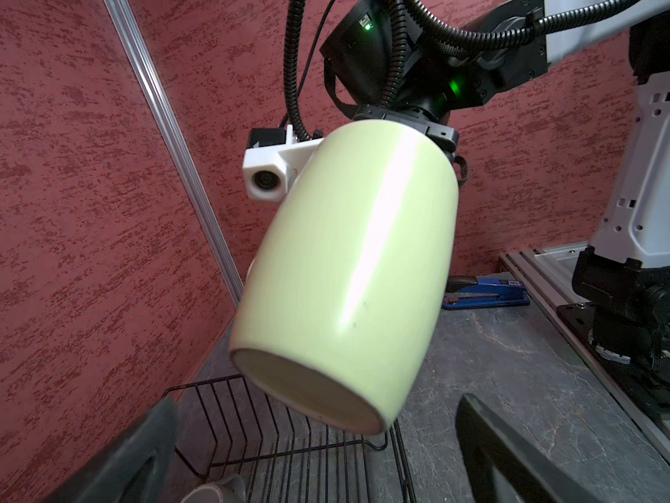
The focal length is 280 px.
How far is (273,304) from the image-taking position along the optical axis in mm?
88

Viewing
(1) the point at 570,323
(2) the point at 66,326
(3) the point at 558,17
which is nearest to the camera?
(3) the point at 558,17

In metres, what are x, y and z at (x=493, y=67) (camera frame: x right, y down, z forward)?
(0.118, -0.129, 0.219)

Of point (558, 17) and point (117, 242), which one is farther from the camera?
point (117, 242)

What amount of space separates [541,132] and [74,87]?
91.2 cm

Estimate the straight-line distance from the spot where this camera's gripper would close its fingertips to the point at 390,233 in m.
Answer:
0.061

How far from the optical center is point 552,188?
2.170 feet

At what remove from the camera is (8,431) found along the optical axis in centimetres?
32.7

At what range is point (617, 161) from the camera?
62.8cm

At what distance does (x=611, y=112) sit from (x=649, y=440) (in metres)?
0.554

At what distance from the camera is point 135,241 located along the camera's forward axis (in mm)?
550

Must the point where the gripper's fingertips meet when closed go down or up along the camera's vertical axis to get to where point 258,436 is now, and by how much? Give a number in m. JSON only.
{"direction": "down", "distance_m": 0.231}

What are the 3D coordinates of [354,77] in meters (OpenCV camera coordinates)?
(0.015, -0.128, 0.223)

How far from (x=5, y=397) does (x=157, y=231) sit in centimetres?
35.4

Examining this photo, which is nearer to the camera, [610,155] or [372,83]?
[372,83]

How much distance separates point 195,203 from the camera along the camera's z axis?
0.744 m

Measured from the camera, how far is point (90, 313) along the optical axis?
44.2cm

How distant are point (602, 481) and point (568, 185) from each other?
54.4 cm

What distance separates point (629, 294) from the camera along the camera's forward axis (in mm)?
357

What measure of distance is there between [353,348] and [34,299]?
1.712ft

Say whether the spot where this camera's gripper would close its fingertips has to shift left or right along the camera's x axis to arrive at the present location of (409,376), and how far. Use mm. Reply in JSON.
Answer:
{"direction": "right", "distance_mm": 30}

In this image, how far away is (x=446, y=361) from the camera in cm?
49.9

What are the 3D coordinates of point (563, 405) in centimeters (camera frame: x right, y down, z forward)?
(29.9, 19.0, 39.6)

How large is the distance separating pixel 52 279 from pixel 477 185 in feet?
2.698

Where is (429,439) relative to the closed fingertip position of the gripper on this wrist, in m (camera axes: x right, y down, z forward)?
(0.133, 0.189, 0.298)

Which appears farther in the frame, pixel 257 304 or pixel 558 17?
pixel 558 17

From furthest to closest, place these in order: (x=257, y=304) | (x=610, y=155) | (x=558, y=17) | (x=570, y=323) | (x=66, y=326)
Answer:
1. (x=610, y=155)
2. (x=570, y=323)
3. (x=66, y=326)
4. (x=558, y=17)
5. (x=257, y=304)
